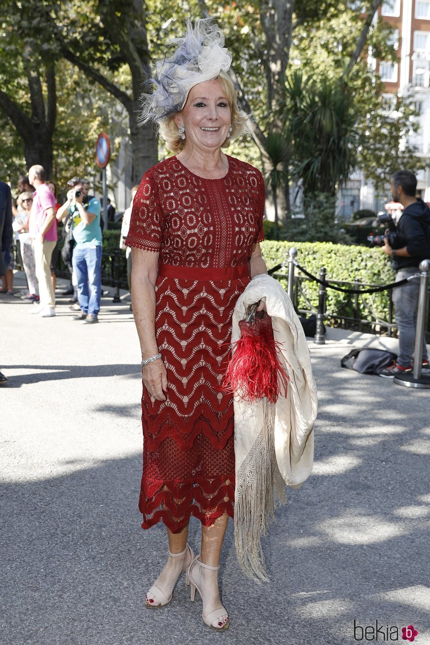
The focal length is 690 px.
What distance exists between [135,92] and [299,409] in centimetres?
1253

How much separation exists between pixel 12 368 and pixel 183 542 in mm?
4781

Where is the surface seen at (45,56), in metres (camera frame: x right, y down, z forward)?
(-3.30, -5.17, 13.41)

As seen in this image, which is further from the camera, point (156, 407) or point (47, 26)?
point (47, 26)

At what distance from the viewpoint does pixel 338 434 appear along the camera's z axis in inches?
209

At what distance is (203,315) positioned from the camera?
2.77 metres

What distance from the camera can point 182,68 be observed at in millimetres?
2730

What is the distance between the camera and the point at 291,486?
288 centimetres

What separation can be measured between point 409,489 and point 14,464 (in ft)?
8.40

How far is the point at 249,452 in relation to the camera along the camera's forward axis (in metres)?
2.78

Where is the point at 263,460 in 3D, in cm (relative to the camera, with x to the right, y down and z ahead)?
(20, 56, 281)

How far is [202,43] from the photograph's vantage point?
9.30 feet

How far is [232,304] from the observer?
2.82 metres

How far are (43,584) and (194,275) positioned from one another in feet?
5.15

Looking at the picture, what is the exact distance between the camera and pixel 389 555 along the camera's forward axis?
3.43 meters

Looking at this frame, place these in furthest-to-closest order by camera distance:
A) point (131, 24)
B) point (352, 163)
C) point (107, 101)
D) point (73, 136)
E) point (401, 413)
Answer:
point (107, 101) > point (73, 136) > point (352, 163) > point (131, 24) > point (401, 413)

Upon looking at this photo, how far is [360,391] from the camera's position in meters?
6.57

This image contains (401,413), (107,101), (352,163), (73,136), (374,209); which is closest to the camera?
(401,413)

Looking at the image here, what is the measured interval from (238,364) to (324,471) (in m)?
2.17

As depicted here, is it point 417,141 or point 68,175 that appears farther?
point 417,141

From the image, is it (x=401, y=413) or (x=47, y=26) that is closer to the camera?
(x=401, y=413)

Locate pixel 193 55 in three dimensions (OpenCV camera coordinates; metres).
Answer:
(-0.08, -1.06, 2.74)

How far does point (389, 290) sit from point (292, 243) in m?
2.75
